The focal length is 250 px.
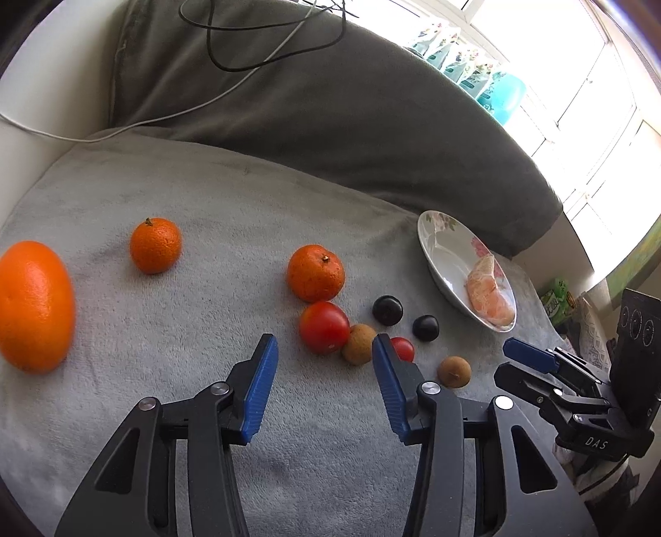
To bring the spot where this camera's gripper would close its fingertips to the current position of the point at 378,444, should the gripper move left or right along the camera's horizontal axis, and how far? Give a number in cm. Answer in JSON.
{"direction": "right", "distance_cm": 3.3}

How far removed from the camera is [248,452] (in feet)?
0.33

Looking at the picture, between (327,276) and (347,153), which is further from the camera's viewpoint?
(347,153)

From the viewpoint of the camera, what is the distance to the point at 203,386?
0.374 ft

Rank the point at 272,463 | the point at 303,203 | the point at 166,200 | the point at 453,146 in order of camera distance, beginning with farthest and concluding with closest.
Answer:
the point at 453,146 > the point at 303,203 > the point at 166,200 > the point at 272,463

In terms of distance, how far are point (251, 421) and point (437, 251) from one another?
11.36 inches

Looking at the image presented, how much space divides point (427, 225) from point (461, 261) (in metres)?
0.08

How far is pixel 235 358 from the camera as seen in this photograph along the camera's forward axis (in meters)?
0.13

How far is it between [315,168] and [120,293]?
269 millimetres

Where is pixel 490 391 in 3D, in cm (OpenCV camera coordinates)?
(16.6, 11.8, 19.6)

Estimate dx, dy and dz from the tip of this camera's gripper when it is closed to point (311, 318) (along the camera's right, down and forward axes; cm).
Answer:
(-0.8, -0.9, 1.8)

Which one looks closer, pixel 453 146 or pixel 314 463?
pixel 314 463

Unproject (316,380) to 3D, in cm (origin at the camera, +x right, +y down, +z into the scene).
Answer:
(-0.6, 6.4, 14.5)

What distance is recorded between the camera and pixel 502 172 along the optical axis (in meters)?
0.32

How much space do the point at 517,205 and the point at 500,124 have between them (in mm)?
173

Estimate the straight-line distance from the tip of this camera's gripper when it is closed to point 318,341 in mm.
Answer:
16

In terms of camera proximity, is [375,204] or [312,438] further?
[375,204]

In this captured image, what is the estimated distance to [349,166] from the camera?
316 millimetres

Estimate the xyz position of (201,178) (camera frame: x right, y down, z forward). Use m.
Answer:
(-0.116, -0.090, 0.204)

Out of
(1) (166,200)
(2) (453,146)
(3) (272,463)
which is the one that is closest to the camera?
(3) (272,463)

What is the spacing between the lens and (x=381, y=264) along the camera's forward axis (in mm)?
238

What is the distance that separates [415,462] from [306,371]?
0.10 meters

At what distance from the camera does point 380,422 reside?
0.463 feet

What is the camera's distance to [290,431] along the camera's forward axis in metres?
0.12

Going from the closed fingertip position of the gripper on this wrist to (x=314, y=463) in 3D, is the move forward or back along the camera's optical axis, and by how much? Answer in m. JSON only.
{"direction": "back", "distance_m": 0.020}

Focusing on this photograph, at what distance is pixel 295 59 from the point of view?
199mm

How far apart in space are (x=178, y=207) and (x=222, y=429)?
175mm
